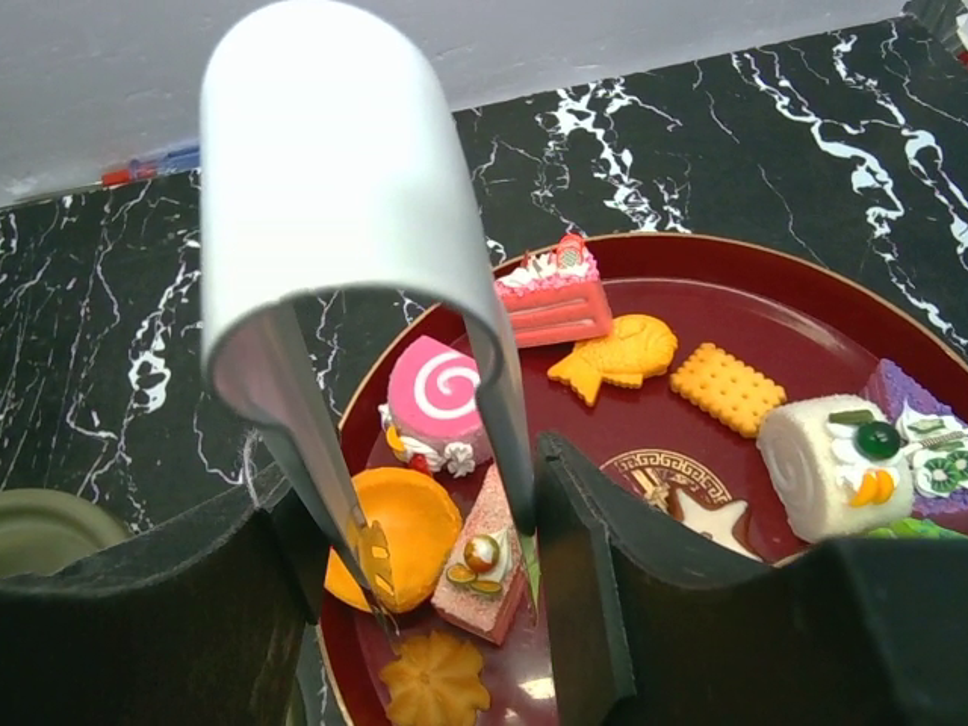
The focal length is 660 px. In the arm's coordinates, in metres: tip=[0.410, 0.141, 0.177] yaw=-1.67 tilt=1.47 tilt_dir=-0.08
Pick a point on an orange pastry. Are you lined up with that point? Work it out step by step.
Orange pastry: at (428, 676)
Spot straight below the gripper: (434, 447)
Gap right in the image ~ -0.032 m
Gap up in the image ~ -0.024 m
Image right, in the arm's axes = (cos(yaw), sin(yaw)) = (cos(-1.67), sin(-1.67)) = (-0.099, -0.995)
Image up, in the arm's axes = (-sin(yaw), cos(yaw)) = (0.995, -0.099)
Move = gap right * image right + gap up * image up = -0.032 * (-0.099, -0.995) + (-0.024) * (0.995, -0.099) = (-0.021, 0.034) m
Target = tip + move = (0.410, 0.141) + (-0.021, 0.034) = (0.389, 0.175) m
Distance to move = sqrt((-0.021)**2 + 0.034**2) = 0.040 m
Lined up (within 0.02 m)? 0.040 >= 0.02, so no
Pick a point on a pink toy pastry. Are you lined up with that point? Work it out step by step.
Pink toy pastry: at (549, 291)
Spot straight below the gripper: (434, 447)
Gap right in the image ~ 0.030 m
Gap up in the image ~ 0.140 m
Image right, in the arm's axes = (cos(yaw), sin(yaw)) = (cos(-1.67), sin(-1.67)) = (-0.099, -0.995)
Image up, in the arm's axes = (-sin(yaw), cos(yaw)) = (0.995, -0.099)
Move = gap right * image right + gap up * image up = 0.030 * (-0.099, -0.995) + 0.140 * (0.995, -0.099) = (0.136, -0.044) m
Target = tip + move = (0.410, 0.141) + (0.136, -0.044) = (0.546, 0.097) m
Distance to move = sqrt(0.136**2 + (-0.044)**2) = 0.143 m
Lined up (within 0.02 m)? 0.143 >= 0.02, so no
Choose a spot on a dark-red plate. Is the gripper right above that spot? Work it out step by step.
Dark-red plate: at (737, 295)
Spot straight below the gripper: (434, 447)
Gap right in the image ~ 0.129 m
Gap up in the image ~ 0.158 m
Image right, in the arm's axes = (cos(yaw), sin(yaw)) = (cos(-1.67), sin(-1.67)) = (-0.099, -0.995)
Image up, in the arm's axes = (-sin(yaw), cos(yaw)) = (0.995, -0.099)
Move = gap right * image right + gap up * image up = 0.129 * (-0.099, -0.995) + 0.158 * (0.995, -0.099) = (0.144, -0.144) m
Target = tip + move = (0.410, 0.141) + (0.144, -0.144) = (0.554, -0.003) m
Distance to move = sqrt(0.144**2 + (-0.144)**2) = 0.204 m
Lined up (within 0.02 m)? 0.204 >= 0.02, so no
